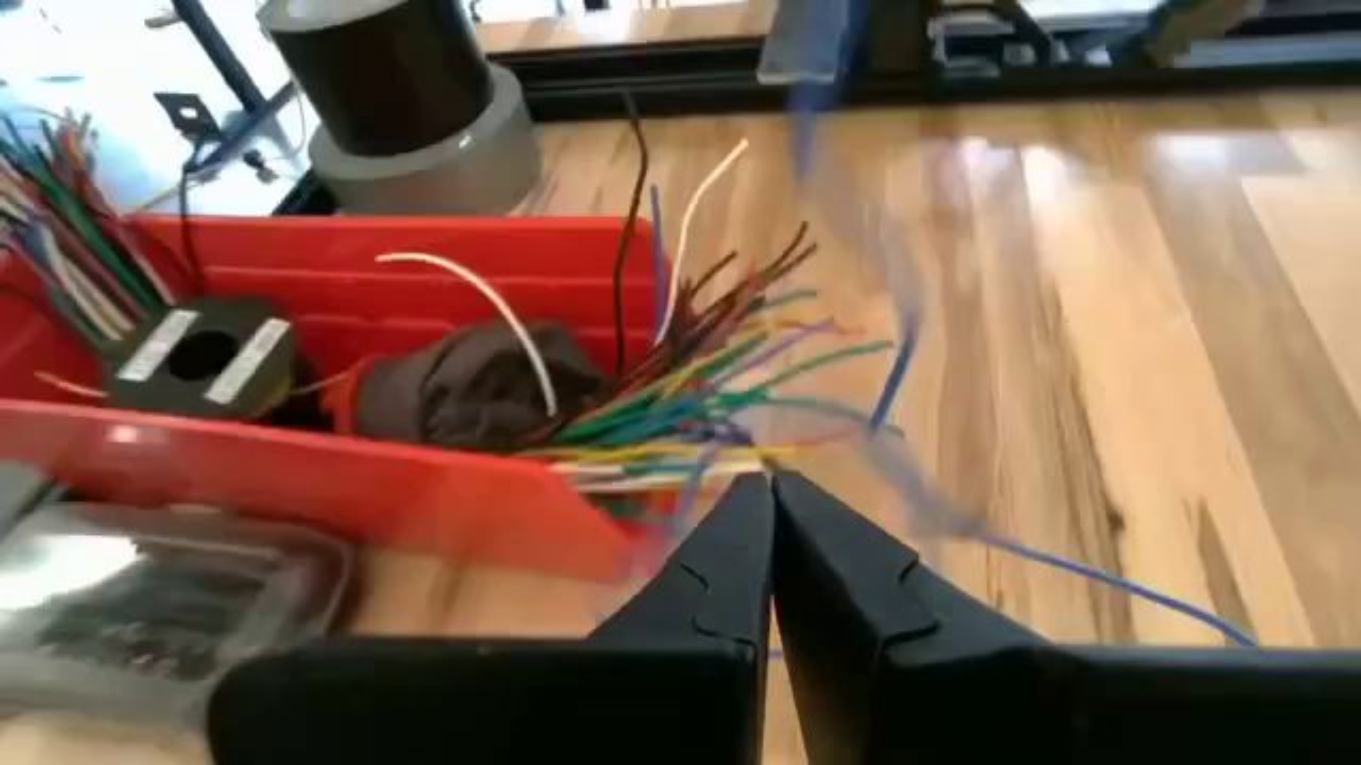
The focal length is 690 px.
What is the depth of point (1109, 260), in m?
0.333
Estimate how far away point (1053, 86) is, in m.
0.415
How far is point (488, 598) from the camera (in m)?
0.269
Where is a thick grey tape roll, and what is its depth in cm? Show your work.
Location: (471, 177)
Opposite edges: (336, 196), (533, 127)
Size in pixels = √((533 - 336)² + (196 - 127)²) = 209 px
Real size ≈ 12.7 cm
Depth = focal length · real size / size in pixels = 690 · 12.7 / 209 = 41.9 cm
